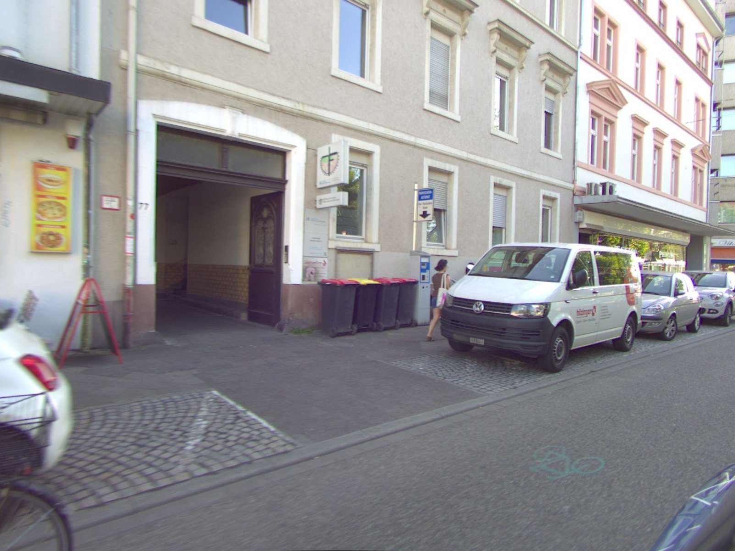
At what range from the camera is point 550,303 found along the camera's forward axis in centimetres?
685

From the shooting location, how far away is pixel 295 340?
7958mm

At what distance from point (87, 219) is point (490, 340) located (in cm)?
611

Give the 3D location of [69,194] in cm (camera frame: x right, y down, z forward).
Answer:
(-426, -111, 625)

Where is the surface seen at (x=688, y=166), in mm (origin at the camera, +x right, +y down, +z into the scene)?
(17218, -5649, 25645)

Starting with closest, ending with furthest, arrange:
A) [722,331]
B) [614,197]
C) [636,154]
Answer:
1. [722,331]
2. [614,197]
3. [636,154]

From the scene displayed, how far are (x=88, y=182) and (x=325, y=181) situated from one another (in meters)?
4.14

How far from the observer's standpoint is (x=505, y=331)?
22.2 feet

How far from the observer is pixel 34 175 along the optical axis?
5963 millimetres

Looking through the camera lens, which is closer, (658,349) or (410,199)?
(658,349)

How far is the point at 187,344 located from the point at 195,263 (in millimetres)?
6260

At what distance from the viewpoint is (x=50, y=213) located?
6096 millimetres

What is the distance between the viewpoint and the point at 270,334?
27.4 ft

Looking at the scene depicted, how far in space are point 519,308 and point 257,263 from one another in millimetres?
5593

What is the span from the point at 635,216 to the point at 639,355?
14.1 metres

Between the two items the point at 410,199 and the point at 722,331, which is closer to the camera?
the point at 410,199

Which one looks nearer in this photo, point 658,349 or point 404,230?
point 658,349

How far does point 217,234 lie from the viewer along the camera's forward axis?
11.8 metres

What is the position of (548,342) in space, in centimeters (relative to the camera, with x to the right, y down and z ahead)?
(254, 91, 663)

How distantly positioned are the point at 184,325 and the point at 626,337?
27.6ft

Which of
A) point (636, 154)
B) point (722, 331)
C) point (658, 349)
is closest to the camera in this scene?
point (658, 349)

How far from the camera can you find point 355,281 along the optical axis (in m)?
8.72

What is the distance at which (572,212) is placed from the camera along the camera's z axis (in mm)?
16806
